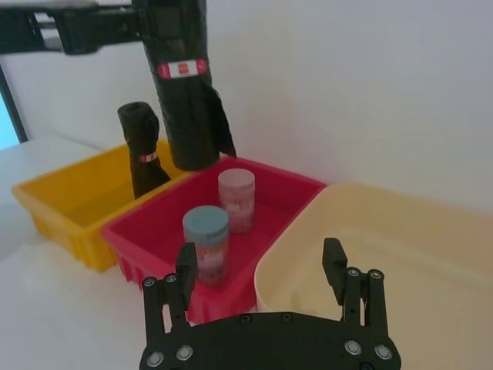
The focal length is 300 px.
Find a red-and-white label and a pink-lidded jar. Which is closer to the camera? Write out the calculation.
Red-and-white label: pixel (187, 68), depth ≈ 22.7 cm
Pink-lidded jar: pixel (236, 181), depth ≈ 39.8 cm
Comparison: 22.7 < 39.8
Answer: red-and-white label
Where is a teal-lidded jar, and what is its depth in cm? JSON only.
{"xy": [206, 223], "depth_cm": 31.9}
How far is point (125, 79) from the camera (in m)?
0.559
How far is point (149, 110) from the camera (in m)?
0.415
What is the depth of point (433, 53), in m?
0.311
